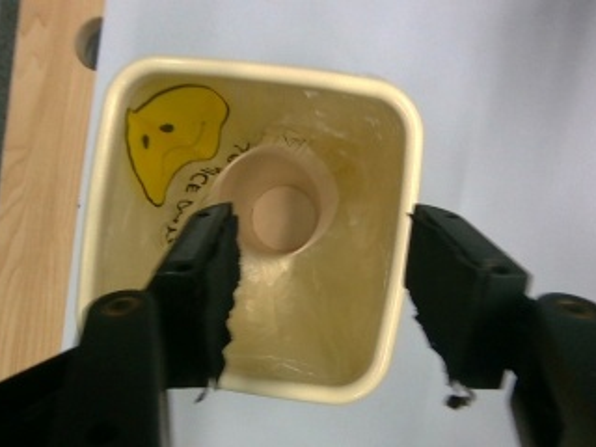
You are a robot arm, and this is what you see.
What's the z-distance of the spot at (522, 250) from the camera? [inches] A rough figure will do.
13

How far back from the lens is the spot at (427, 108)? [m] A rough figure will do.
0.33

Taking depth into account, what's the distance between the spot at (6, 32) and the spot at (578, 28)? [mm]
1272

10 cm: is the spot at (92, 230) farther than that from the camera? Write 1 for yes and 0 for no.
1

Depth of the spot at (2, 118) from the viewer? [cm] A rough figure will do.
104

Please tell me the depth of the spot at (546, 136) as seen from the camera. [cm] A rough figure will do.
32

